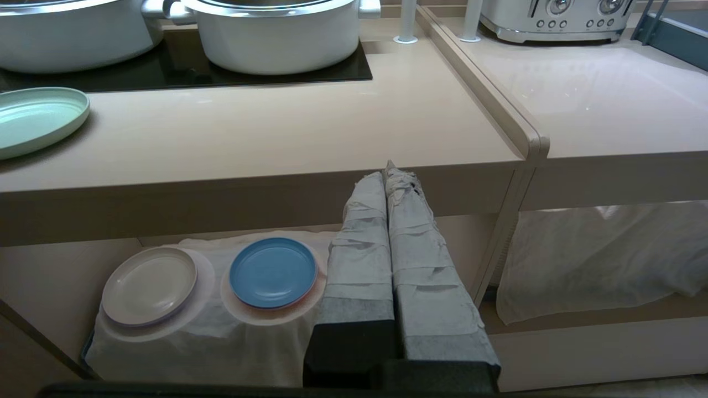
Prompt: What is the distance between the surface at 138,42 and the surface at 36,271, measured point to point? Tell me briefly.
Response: About 46.0 cm, straight-line.

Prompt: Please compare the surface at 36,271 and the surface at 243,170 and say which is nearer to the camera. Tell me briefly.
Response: Looks like the surface at 243,170.

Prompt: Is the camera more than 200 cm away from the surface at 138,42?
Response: no

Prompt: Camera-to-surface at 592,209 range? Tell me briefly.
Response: Estimated at 68.3 cm.

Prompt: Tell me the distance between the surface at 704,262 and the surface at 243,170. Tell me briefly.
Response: About 102.4 cm.

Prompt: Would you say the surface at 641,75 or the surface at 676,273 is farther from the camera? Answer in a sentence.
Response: The surface at 676,273 is more distant.

